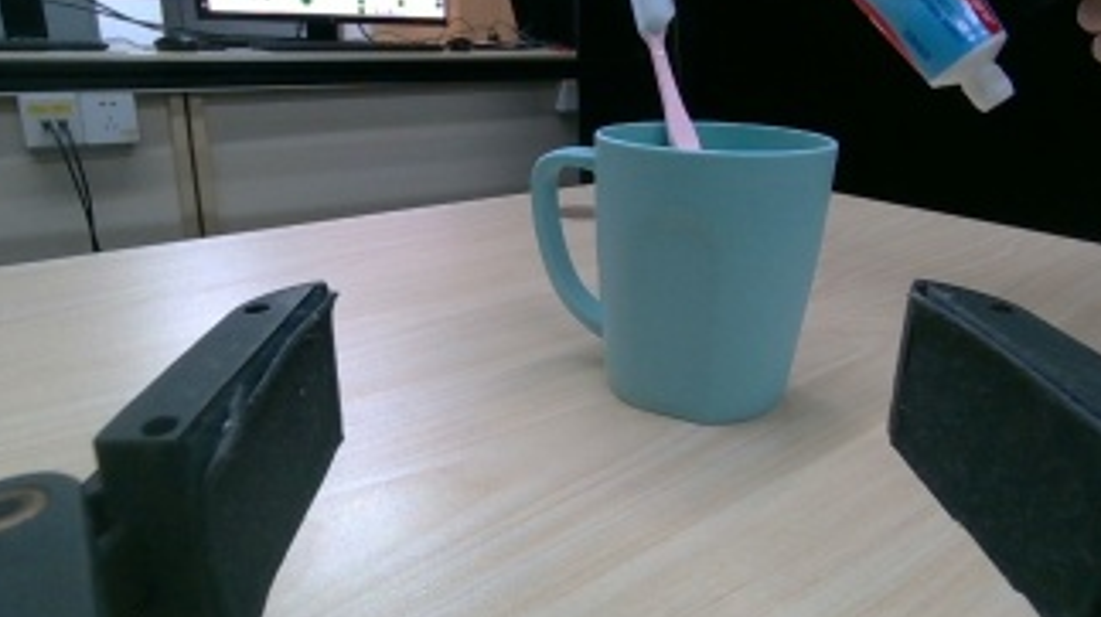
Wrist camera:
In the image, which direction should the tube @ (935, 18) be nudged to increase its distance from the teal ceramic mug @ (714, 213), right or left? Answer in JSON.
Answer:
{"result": "right"}
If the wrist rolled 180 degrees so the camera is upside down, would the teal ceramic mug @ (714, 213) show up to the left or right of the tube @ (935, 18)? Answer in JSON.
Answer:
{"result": "right"}
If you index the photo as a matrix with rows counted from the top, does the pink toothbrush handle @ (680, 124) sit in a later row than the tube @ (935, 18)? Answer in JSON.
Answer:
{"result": "yes"}
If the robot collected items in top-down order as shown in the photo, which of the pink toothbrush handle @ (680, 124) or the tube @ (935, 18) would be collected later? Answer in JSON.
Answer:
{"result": "the pink toothbrush handle"}
